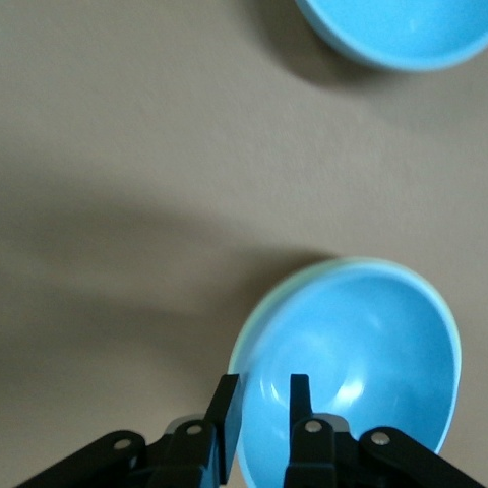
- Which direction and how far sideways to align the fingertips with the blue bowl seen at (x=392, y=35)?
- Estimate: 6.8 cm right.
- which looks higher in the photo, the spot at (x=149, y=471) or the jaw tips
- In the photo, the jaw tips appear higher than the spot at (x=149, y=471).
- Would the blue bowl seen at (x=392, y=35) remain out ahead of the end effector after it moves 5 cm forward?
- yes
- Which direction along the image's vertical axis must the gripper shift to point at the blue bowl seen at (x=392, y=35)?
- Move the hand up.
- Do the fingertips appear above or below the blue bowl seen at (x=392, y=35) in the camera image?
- In the camera image, the fingertips are below the blue bowl seen at (x=392, y=35).
